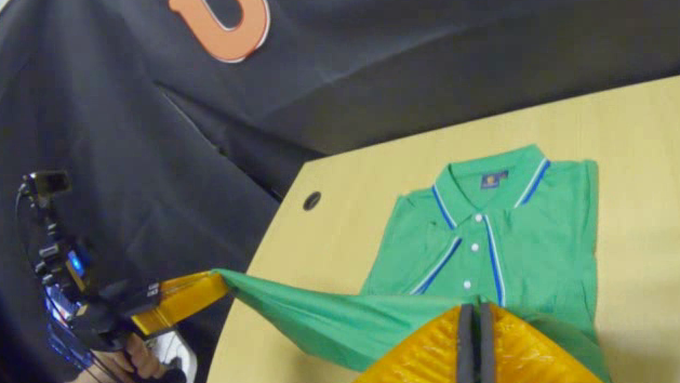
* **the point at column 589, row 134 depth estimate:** 37.6 cm
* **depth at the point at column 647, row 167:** 28.3 cm
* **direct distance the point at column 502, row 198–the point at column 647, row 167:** 19.6 cm
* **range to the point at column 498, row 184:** 43.9 cm
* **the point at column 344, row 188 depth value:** 71.3 cm
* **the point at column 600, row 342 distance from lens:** 22.2 cm
